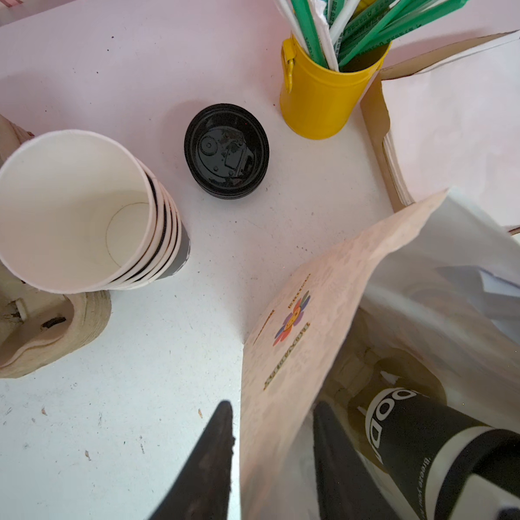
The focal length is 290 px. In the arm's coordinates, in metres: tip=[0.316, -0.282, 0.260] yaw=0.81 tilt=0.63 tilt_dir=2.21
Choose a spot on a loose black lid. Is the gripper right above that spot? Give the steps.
Loose black lid: at (226, 151)
Where the gripper would land: (245, 336)
Offset right in the picture ≈ -0.025 m
Offset up in the picture ≈ 0.194 m
Picture right, in the arm's axes = (cos(yaw), sin(yaw)) = (cos(0.81), sin(0.81)) = (0.689, 0.724)
Picture up, in the arm's axes = (-sin(yaw), cos(yaw)) = (-0.724, 0.689)
Move = offset right × picture right + offset up × picture up = -0.025 × (0.689, 0.724) + 0.194 × (-0.724, 0.689) = (-0.158, 0.116) m
Goal = tip + move = (0.316, -0.282) + (-0.158, 0.116) = (0.158, -0.166) m
Length of the move = √((-0.158)² + 0.116²) = 0.196 m
Lined up (within 0.02 m)? 0.196 ≥ 0.02, so no
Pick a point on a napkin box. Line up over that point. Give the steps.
Napkin box: at (471, 134)
Where the gripper would land: (245, 336)
Offset right in the picture ≈ 0.264 m
Offset up in the picture ≈ 0.221 m
Picture right, in the arm's axes = (cos(yaw), sin(yaw)) = (cos(0.81), sin(0.81)) = (0.689, 0.724)
Picture up, in the arm's axes = (-sin(yaw), cos(yaw)) = (-0.724, 0.689)
Move = offset right × picture right + offset up × picture up = 0.264 × (0.689, 0.724) + 0.221 × (-0.724, 0.689) = (0.022, 0.343) m
Goal = tip + move = (0.316, -0.282) + (0.022, 0.343) = (0.338, 0.061) m
Length of the move = √(0.022² + 0.343²) = 0.344 m
Already lined up (within 0.02 m)? 0.344 ≥ 0.02, so no
